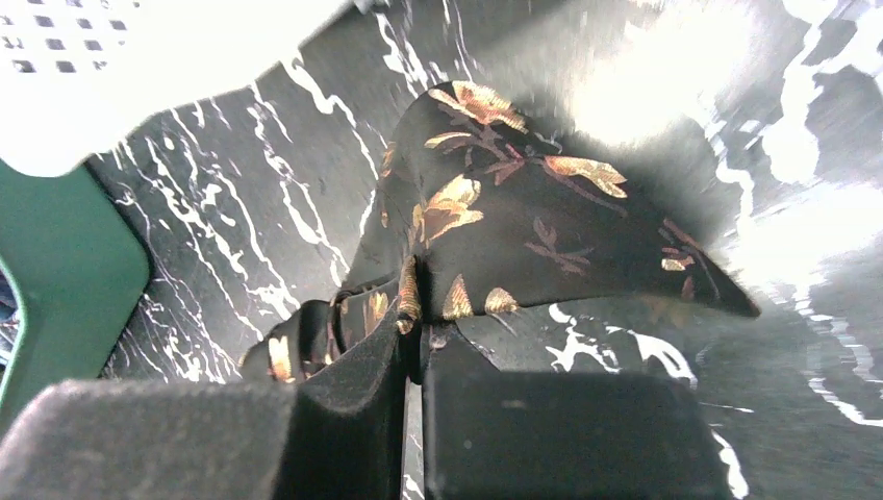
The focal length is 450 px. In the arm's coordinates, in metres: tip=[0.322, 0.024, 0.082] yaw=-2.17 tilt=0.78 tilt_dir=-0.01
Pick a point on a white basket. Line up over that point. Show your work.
White basket: pixel (108, 61)
Where the gripper would land: (495, 260)
Error right in the picture ≈ -0.167 m
Error up in the picture ≈ 0.090 m
Picture right, in the arm's axes = (cos(yaw), sin(yaw)) = (cos(-2.17), sin(-2.17)) = (-0.564, -0.826)
Picture up, in the arm's axes = (-sin(yaw), cos(yaw)) = (0.826, -0.564)
Move = error right * picture right + error up * picture up = -0.167 * (-0.564, -0.826) + 0.090 * (0.826, -0.564) = (0.169, 0.087) m
Goal = tip + move = (0.322, 0.024) + (0.169, 0.087) = (0.491, 0.111) m
Length of the move = sqrt(0.169^2 + 0.087^2) = 0.190 m
Already lined up (within 0.02 m)? 0.190 >= 0.02, so no
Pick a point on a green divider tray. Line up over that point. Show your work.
Green divider tray: pixel (72, 252)
Where the gripper would land: (495, 260)
Error right in the picture ≈ -0.269 m
Error up in the picture ≈ -0.015 m
Picture right, in the arm's axes = (cos(yaw), sin(yaw)) = (cos(-2.17), sin(-2.17)) = (-0.564, -0.826)
Picture up, in the arm's axes = (-sin(yaw), cos(yaw)) = (0.826, -0.564)
Move = error right * picture right + error up * picture up = -0.269 * (-0.564, -0.826) + (-0.015) * (0.826, -0.564) = (0.139, 0.231) m
Goal = tip + move = (0.322, 0.024) + (0.139, 0.231) = (0.461, 0.255) m
Length of the move = sqrt(0.139^2 + 0.231^2) = 0.270 m
Already lined up (within 0.02 m)? 0.270 >= 0.02, so no
